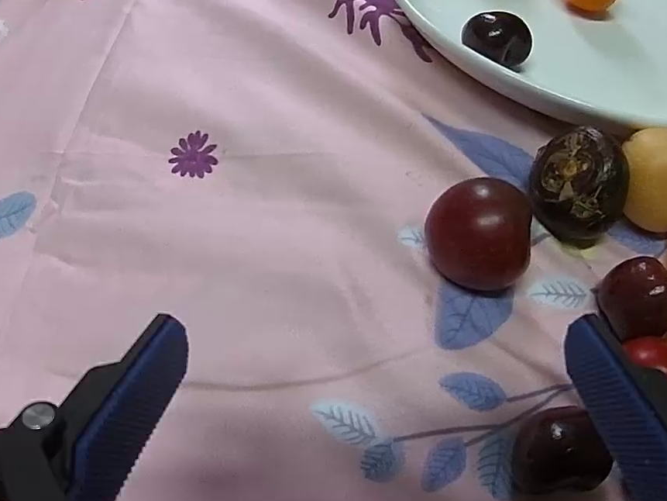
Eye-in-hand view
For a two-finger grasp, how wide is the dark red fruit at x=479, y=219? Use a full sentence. The physical width of the dark red fruit at x=479, y=219 comes out to 3.7 cm.
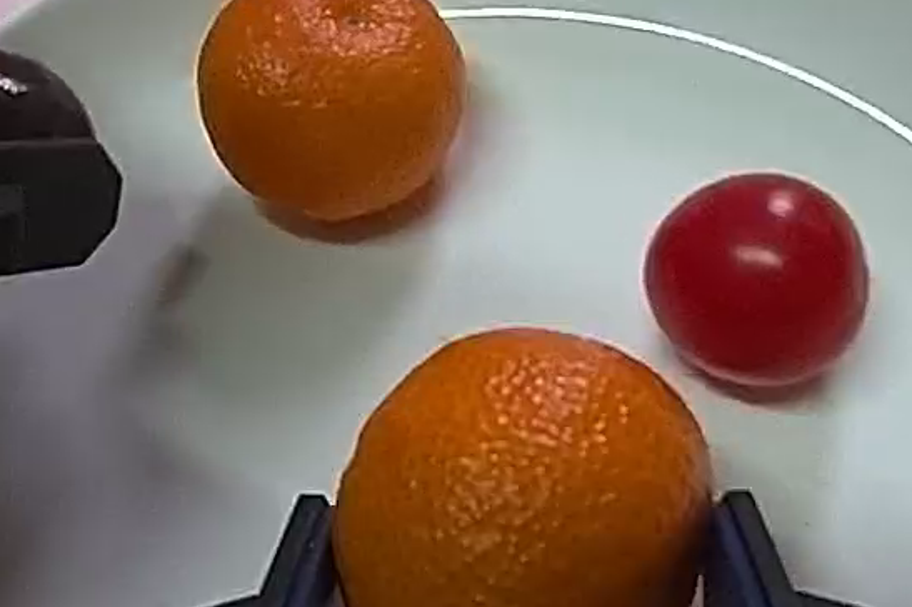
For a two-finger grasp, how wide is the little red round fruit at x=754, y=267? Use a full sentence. The physical width of the little red round fruit at x=754, y=267 comes out to 3.2 cm.
